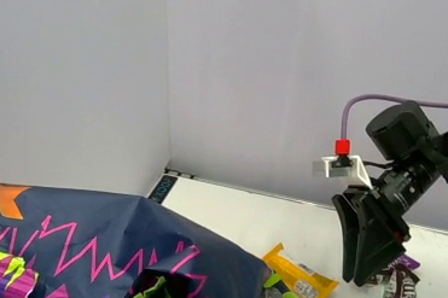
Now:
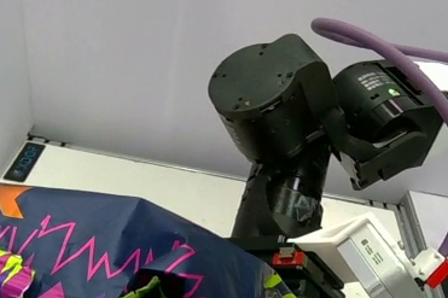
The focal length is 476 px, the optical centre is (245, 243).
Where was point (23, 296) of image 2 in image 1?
moved
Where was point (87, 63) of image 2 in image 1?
[215, 110]
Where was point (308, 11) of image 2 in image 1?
[406, 61]
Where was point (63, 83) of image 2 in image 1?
[195, 127]
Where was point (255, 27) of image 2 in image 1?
[358, 76]
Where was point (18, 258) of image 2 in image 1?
moved
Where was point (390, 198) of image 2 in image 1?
out of view
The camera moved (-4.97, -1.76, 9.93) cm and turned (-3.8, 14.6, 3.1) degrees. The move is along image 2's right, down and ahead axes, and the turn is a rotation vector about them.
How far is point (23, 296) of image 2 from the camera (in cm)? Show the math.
Same point in image 1: it moved, so can't triangulate
Depth by eye: about 9.4 cm
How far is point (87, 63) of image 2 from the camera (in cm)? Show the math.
Same point in image 1: (215, 110)
Lens distortion: small
Corrected for the turn = (215, 110) rotated by (3.8, -14.6, -3.1) degrees = (78, 72)
Disparity in x = 78 - 87 = -9 px, too small to triangulate
Depth by eye: about 80.0 cm
